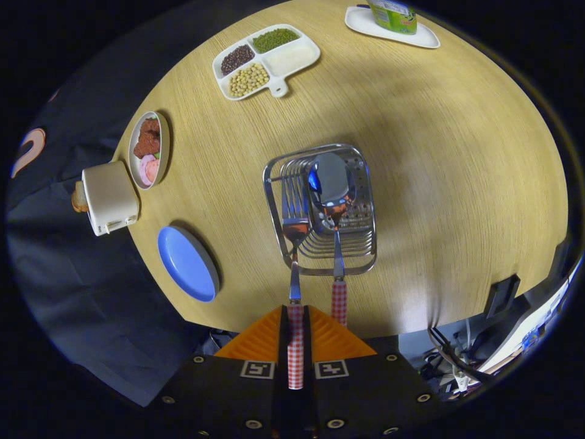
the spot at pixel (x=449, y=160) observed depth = 16 cm
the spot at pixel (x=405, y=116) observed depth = 17 cm
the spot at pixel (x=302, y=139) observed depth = 23 cm
